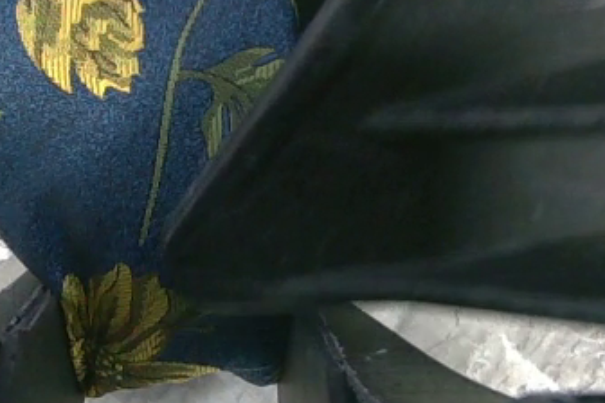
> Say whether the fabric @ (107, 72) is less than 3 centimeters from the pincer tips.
no
